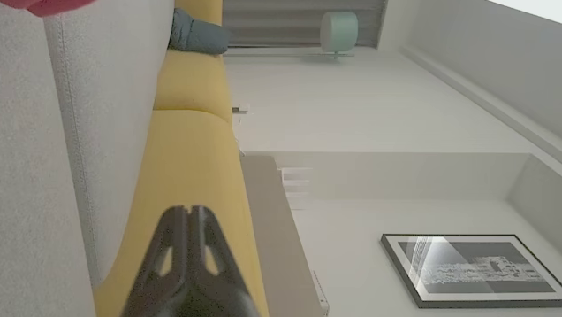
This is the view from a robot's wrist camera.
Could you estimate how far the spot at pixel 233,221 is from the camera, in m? About 1.12 m
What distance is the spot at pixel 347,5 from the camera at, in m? About 3.93 m
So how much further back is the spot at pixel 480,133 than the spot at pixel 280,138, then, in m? About 0.37 m
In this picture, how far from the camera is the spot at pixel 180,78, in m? About 1.97 m
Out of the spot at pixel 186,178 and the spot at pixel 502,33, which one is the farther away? The spot at pixel 502,33
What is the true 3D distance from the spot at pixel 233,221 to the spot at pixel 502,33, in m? About 2.63 m
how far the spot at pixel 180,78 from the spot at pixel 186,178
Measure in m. About 0.86 m
